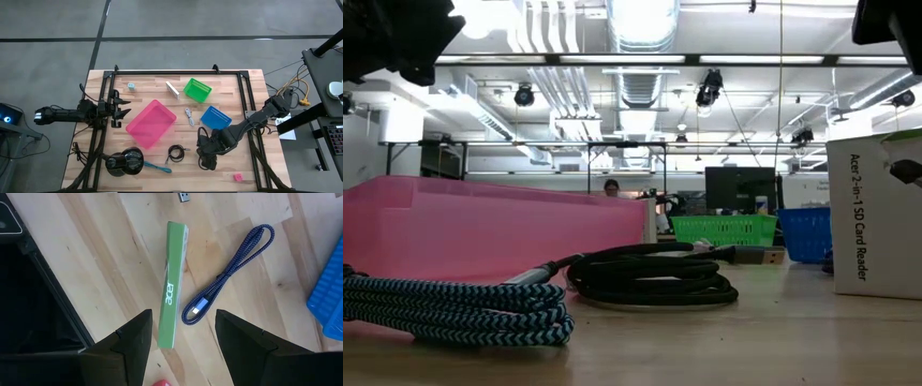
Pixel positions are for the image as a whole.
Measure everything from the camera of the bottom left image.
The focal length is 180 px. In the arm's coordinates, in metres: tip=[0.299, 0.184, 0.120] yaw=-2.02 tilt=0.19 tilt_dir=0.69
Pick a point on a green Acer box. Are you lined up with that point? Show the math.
Green Acer box: pixel (173, 308)
Spot straight below the gripper: (194, 276)
Error right in the image ≈ -0.015 m
Error up in the image ≈ -0.013 m
Image right, in the arm's axes = (cos(yaw), sin(yaw)) = (cos(-2.02), sin(-2.02)) = (-0.434, -0.901)
Image up, in the arm's axes = (-sin(yaw), cos(yaw)) = (0.901, -0.434)
Move = error right × image right + error up × image up = -0.015 × (-0.434, -0.901) + (-0.013) × (0.901, -0.434) = (-0.005, 0.019) m
New position = tip + move = (0.299, 0.184) + (-0.005, 0.019) = (0.294, 0.203) m
Length of the move = √((-0.005)² + 0.019²) = 0.01965 m
Lined up (within 0.02 m)? 0.01965 < 0.02, so yes
